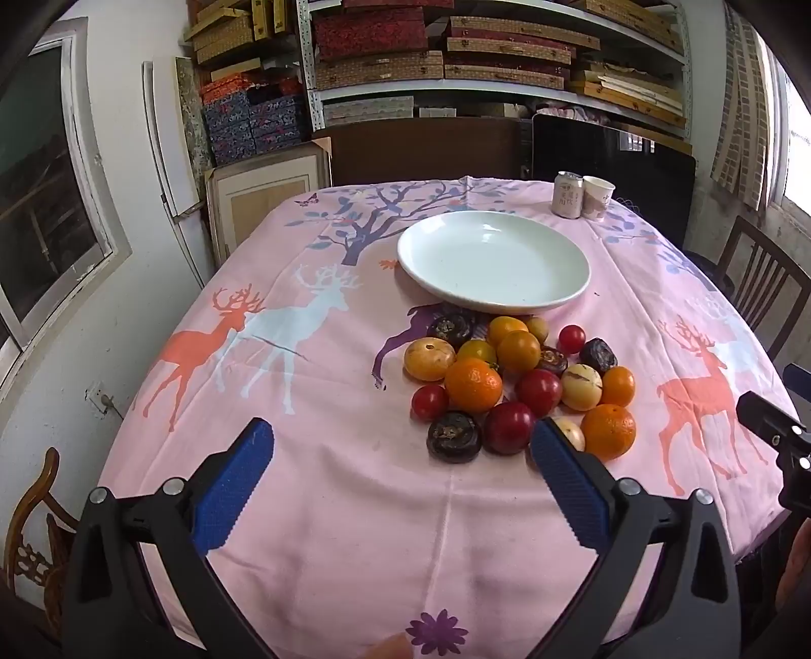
To place the paper cup at the orange located at (x=471, y=383), the robot would have to move it horizontally to the left in the image.
toward the orange located at (x=471, y=383), the camera-relative depth direction for the white plate located at (x=477, y=259): closer
In image terms, the vertical direction the paper cup must move to reach the orange located at (x=471, y=383) is down.
The horizontal direction the paper cup must move in the image to reach the dark wrinkled fruit located at (x=454, y=435) is left.
the paper cup is the destination; in depth from the camera, the orange located at (x=471, y=383) goes farther
Toward the orange located at (x=471, y=383), the white plate located at (x=477, y=259) must move in the image in this vertical direction: down.
